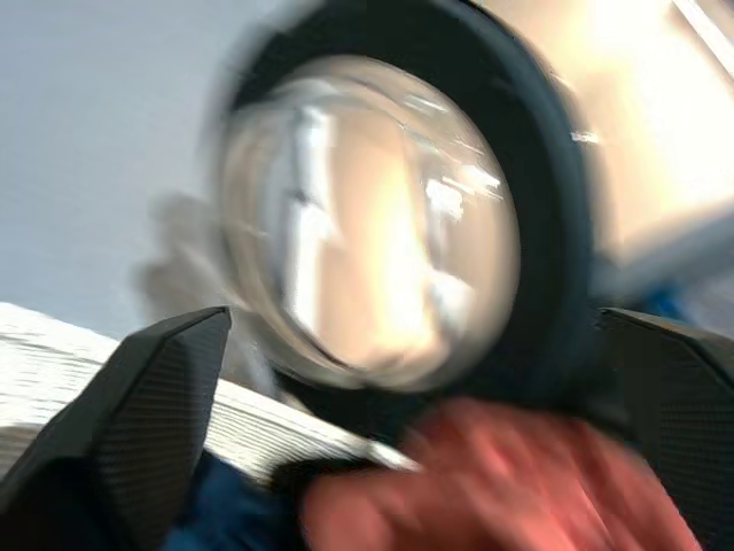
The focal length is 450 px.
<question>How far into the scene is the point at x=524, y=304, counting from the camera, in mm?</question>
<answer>~328 mm</answer>
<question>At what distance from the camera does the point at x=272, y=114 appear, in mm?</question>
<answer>~395 mm</answer>
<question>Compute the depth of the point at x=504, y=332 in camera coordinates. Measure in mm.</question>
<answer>~342 mm</answer>
